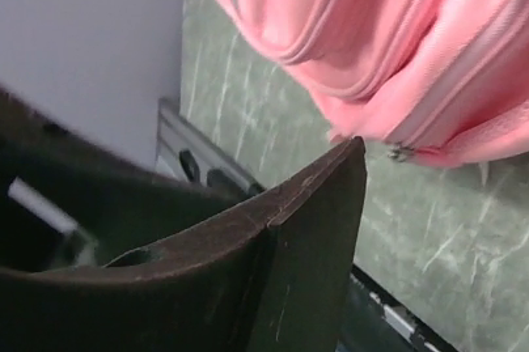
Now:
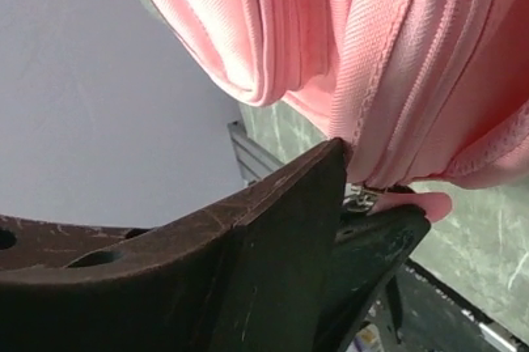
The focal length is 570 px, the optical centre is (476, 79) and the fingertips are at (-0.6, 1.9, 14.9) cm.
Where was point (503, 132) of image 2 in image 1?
[503, 120]
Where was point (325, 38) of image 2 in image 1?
[358, 25]
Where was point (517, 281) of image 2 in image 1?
[433, 265]
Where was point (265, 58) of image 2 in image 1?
[317, 27]
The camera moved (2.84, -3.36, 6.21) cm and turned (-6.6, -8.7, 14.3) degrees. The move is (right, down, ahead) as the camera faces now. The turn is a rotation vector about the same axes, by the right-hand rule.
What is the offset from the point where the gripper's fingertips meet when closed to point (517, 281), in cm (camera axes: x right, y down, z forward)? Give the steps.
In image 1: (433, 265)
Lens distortion: small
With the camera's turn undone = (433, 265) rotated by (6.6, 8.7, -14.3) degrees = (557, 190)
Parallax in y = 190 - 281 = -91 px
Pixels from centre = 190 - 79 = 111 px
Depth = (focal length * move down - pixels from centre * move ahead) / parallax = (570 * (-3.36) - 111 * 6.21) / (-91) = (-1915.2 - 689.31) / (-91) = -2604.51 / (-91) = 28.6 cm
Right of the camera = (x - centre x) * depth / focal length = (517 - 476) * 28.6 / 570 = 2.1 cm
Down from the camera = (y - centre y) * depth / focal length = (281 - 79) * 28.6 / 570 = 10.1 cm
Offset = (right, down, depth) - fingertips = (2.1, 10.1, 28.6) - (-0.6, 1.9, 14.9) = (2.7, 8.2, 13.7) cm
Between the fingers? no
